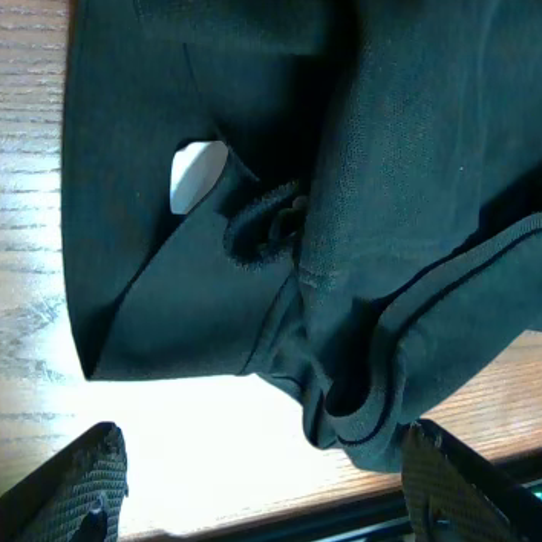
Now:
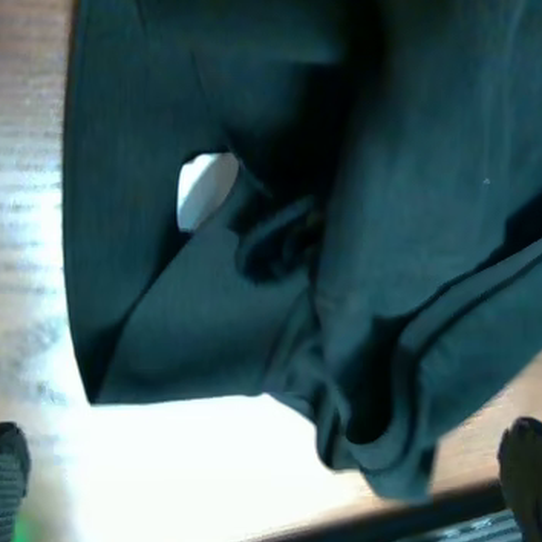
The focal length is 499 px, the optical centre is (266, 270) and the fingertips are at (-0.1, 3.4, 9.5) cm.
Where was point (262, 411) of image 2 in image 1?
[250, 390]
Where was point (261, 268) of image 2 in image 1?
[248, 250]
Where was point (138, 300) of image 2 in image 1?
[133, 281]
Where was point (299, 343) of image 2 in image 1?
[285, 325]
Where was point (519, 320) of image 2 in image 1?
[495, 305]
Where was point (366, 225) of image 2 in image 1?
[348, 210]
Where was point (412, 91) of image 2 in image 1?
[391, 83]
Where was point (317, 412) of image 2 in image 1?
[304, 393]
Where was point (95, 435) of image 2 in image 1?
[91, 410]
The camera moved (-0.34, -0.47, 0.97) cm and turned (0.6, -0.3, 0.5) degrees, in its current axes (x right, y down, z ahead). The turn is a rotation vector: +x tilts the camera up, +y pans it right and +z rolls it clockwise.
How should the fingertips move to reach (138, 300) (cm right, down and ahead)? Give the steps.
In image 1: (133, 281)
Lens distortion: small
Without the rotation = (133, 281) rotated by (-0.6, 0.3, -0.5) degrees = (136, 287)
Shift in y = 287 - 300 = -13 px
Pixels from centre = 287 - 270 = 17 px
Depth = (focal length · move down - pixels from centre · move ahead) / shift = (499 · (-0.47) - 17 · 0.97) / (-13) = (-234.53 - 16.49) / (-13) = -251.02 / (-13) = 19.3 cm
Right of the camera = (x - centre x) · depth / focal length = (138 - 266) · 19.3 / 499 = -5.0 cm
Down from the camera = (y - centre y) · depth / focal length = (300 - 270) · 19.3 / 499 = 1.2 cm
From the fingertips = (right, down, depth) - fingertips = (-5.0, 1.2, 19.3) - (-0.1, 3.4, 9.5) = (-4.9, -2.2, 9.8) cm
Would closing now pinch that exact spot? no
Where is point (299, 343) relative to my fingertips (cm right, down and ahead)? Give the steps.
In image 1: (285, 325)
Lens distortion: small
Without the rotation = (285, 325) rotated by (-0.6, 0.3, -0.5) degrees = (288, 330)
Shift in y = 330 - 343 = -13 px
Pixels from centre = 330 - 270 = 60 px
Depth = (focal length · move down - pixels from centre · move ahead) / shift = (499 · (-0.47) - 60 · 0.97) / (-13) = (-234.53 - 58.2) / (-13) = -292.73 / (-13) = 22.5 cm
Right of the camera = (x - centre x) · depth / focal length = (299 - 266) · 22.5 / 499 = 1.5 cm
Down from the camera = (y - centre y) · depth / focal length = (343 - 270) · 22.5 / 499 = 3.3 cm
From the fingertips = (right, down, depth) - fingertips = (1.5, 3.3, 22.5) - (-0.1, 3.4, 9.5) = (1.6, -0.1, 13.0) cm
Would closing now pinch that exact spot? no
